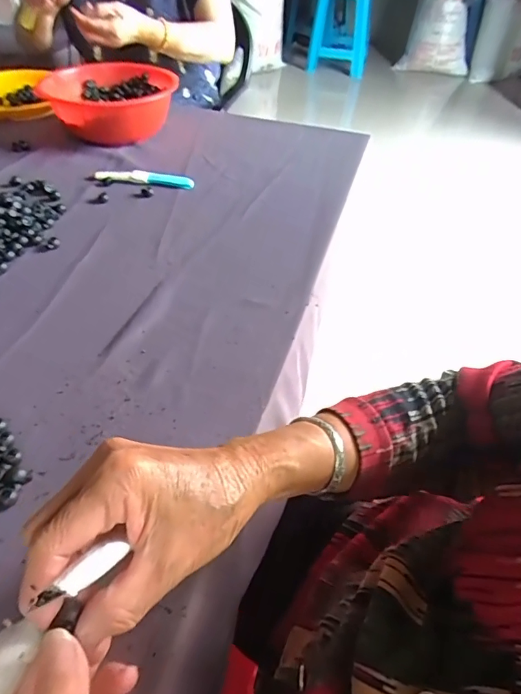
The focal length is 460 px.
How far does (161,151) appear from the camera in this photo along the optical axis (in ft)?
2.646

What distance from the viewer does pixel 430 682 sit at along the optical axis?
0.815 feet

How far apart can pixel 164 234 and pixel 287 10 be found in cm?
195.0

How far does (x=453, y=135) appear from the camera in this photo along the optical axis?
8.253 ft

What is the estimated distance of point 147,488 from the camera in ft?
0.713

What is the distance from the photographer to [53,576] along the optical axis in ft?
0.650

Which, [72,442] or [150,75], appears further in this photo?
[150,75]

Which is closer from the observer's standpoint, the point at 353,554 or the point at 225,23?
the point at 353,554

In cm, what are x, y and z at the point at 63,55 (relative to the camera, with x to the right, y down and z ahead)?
(-46.6, -68.9, 109.3)

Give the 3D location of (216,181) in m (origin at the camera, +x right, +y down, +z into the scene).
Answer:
(-0.074, -0.277, 0.774)

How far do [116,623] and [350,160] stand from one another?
0.941 m

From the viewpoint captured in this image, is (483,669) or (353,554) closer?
(483,669)

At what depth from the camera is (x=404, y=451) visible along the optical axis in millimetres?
329

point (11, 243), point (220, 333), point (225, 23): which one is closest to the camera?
point (220, 333)

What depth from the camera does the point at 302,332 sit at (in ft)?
1.759

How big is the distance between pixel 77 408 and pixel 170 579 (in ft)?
0.845

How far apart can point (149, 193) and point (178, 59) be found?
0.482 m

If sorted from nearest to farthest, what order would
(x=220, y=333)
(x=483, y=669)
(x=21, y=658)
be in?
(x=21, y=658)
(x=483, y=669)
(x=220, y=333)

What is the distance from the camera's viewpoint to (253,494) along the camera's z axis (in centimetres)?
25.2

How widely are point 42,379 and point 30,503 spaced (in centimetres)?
13.4

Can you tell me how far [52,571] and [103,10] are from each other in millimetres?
920

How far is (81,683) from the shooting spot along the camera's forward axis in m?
0.195

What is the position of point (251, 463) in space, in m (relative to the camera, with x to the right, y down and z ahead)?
(-0.005, 0.066, 0.263)
